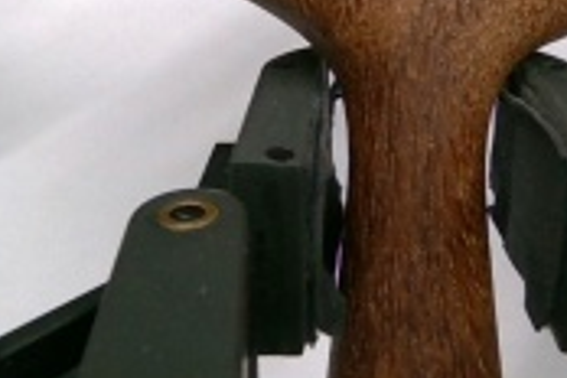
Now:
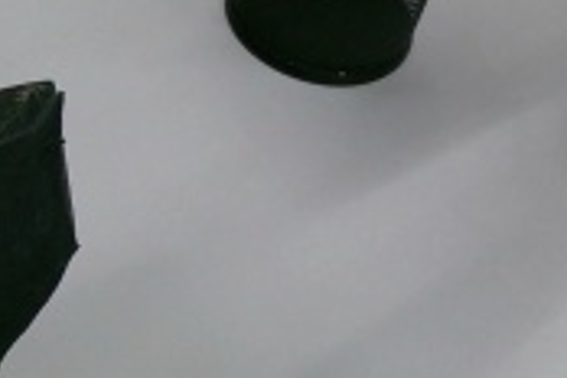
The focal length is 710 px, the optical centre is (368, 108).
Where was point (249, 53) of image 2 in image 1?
out of view
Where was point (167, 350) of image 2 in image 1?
out of view
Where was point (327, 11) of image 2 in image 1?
out of view
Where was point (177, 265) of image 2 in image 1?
out of view
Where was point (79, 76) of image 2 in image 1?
out of view
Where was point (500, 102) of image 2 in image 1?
[44, 110]
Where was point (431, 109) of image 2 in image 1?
out of view
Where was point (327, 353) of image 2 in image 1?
out of view
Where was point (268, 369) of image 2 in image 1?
out of view
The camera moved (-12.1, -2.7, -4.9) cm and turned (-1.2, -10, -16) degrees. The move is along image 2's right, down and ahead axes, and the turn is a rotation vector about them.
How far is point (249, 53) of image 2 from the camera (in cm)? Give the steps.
Match in image 1: out of view, so can't triangulate
Depth ≈ 28.8 cm
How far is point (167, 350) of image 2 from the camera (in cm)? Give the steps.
Match in image 1: out of view, so can't triangulate
Depth ≈ 20.0 cm
